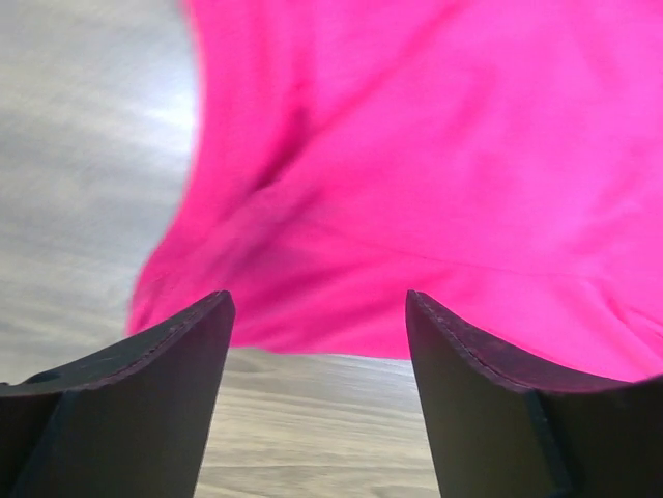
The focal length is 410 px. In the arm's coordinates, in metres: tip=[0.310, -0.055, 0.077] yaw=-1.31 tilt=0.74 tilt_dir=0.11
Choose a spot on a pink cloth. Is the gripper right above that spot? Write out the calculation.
Pink cloth: at (459, 150)
Spot straight below the gripper: (306, 265)
Offset right in the picture ≈ 0.081 m
Offset up in the picture ≈ 0.059 m
Picture right, in the arm's axes = (cos(yaw), sin(yaw)) = (cos(-1.31), sin(-1.31)) = (0.258, -0.966)
Picture up, in the arm's axes = (-sin(yaw), cos(yaw)) = (0.966, 0.258)
Move = offset right * picture right + offset up * picture up = 0.081 * (0.258, -0.966) + 0.059 * (0.966, 0.258) = (0.078, -0.063) m
New position = tip + move = (0.310, -0.055) + (0.078, -0.063) = (0.388, -0.118) m
Distance to move = sqrt(0.078^2 + (-0.063)^2) = 0.100 m
Lined up (within 0.02 m)? 0.100 >= 0.02, so no
